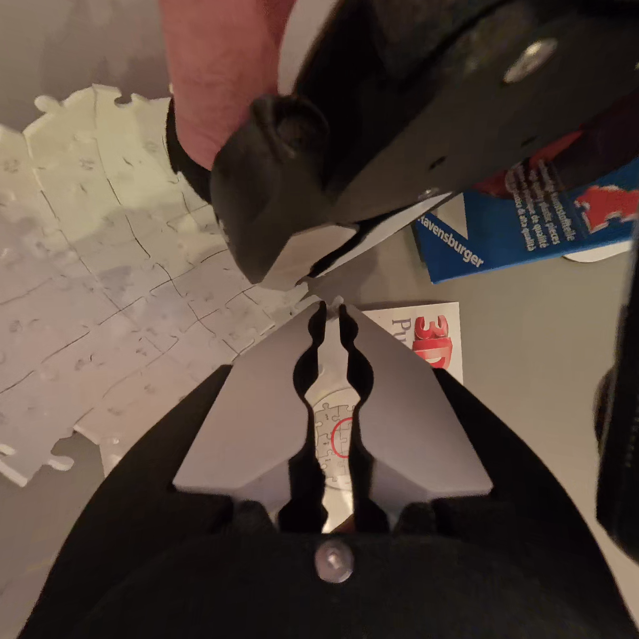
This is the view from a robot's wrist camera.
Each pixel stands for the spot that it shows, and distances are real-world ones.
### Q: distance between the point at column 578, row 481 and the point at column 100, row 442?
0.271 m

### Which is closer: the point at column 454, row 281, the point at column 100, row 442?
the point at column 100, row 442

### What's the 3D distance the point at column 34, row 345 to the point at column 74, row 38?
0.155 m

### Estimate, in the real 3D scene, the distance from the point at column 14, row 520 to the point at column 15, row 234.
0.161 m

### camera to the point at column 578, row 481 distance pls
0.199 m

### Tell me the distance from the viewpoint to the point at column 14, row 520.
0.177 m

### Would the point at column 15, row 234 be more than 0.05 m from the camera in this shot? Return a boolean.
true

